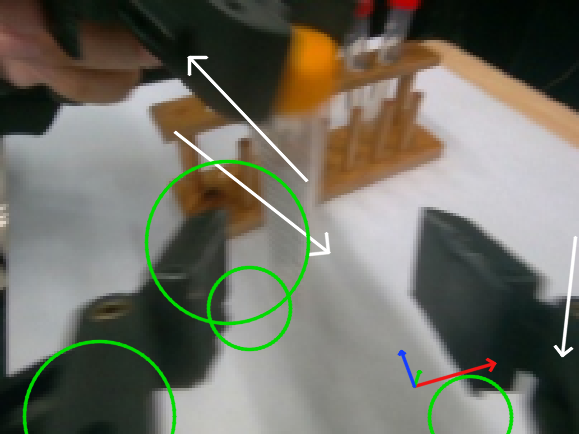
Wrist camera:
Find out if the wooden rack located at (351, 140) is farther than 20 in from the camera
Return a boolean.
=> False
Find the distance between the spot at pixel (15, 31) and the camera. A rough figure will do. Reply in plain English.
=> Estimated at 5 in.
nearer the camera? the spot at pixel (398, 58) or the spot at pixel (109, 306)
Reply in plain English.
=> Pretty sure it's the spot at pixel (109, 306).
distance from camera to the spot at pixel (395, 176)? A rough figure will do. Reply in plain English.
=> Approximately 14 in.
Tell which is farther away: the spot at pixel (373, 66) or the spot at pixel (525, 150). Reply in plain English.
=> The spot at pixel (525, 150) is more distant.
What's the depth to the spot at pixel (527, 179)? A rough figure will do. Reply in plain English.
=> The depth is 14 in.
